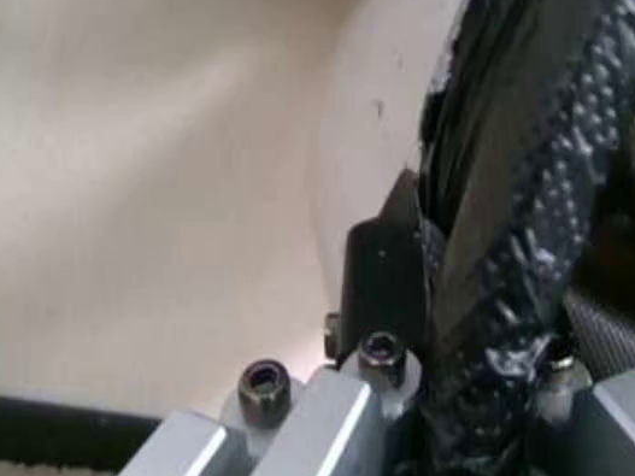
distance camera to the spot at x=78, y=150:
37 centimeters
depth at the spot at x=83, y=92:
35 centimeters
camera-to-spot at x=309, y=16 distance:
35 centimeters
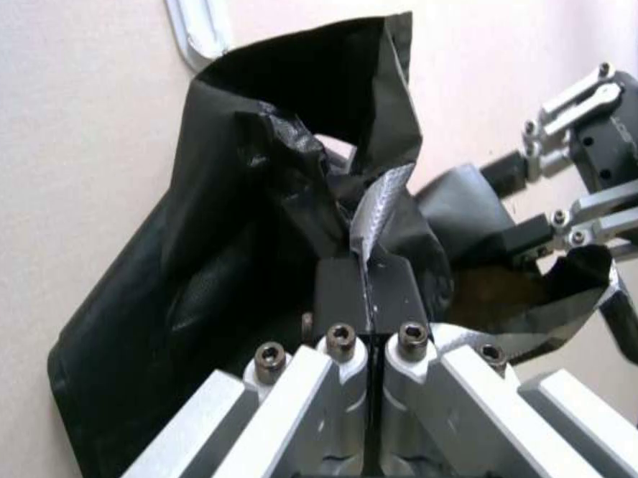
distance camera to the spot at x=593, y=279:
18 centimeters
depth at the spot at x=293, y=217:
15 centimeters
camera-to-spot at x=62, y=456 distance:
20 centimeters
